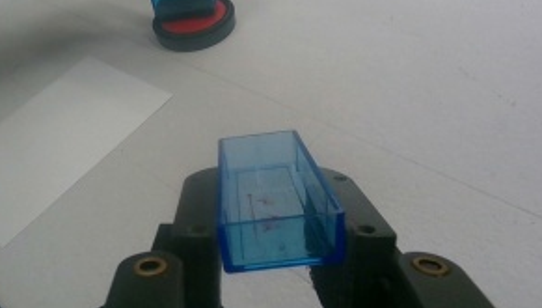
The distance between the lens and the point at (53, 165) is 0.26 m.
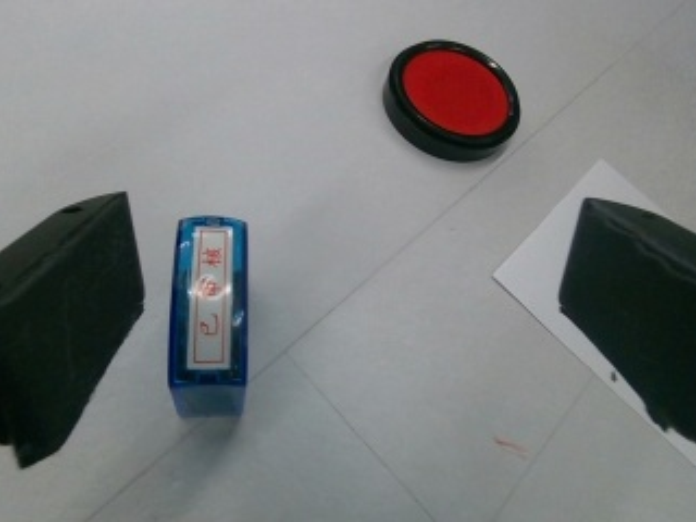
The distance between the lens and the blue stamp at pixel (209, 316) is 0.12 m.
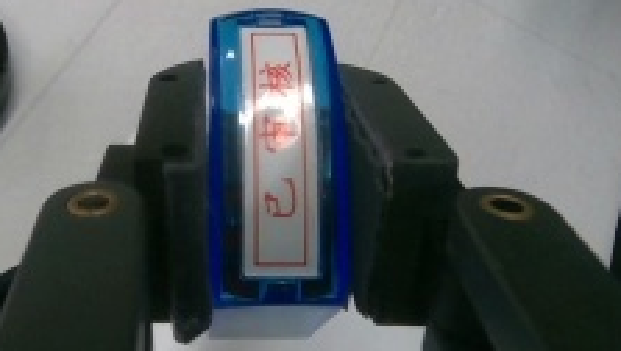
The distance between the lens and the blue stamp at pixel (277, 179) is 0.10 m.
